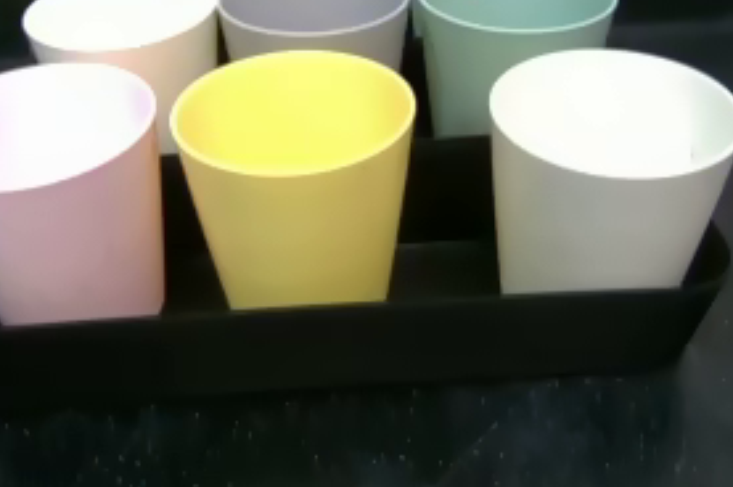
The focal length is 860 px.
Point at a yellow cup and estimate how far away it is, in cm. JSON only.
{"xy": [289, 120], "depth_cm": 30.3}
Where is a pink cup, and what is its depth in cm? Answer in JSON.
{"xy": [30, 149], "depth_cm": 30.0}
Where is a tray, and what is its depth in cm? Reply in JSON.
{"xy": [448, 332], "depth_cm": 27.2}
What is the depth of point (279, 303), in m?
0.28
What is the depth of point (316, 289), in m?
0.28
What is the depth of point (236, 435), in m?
0.28
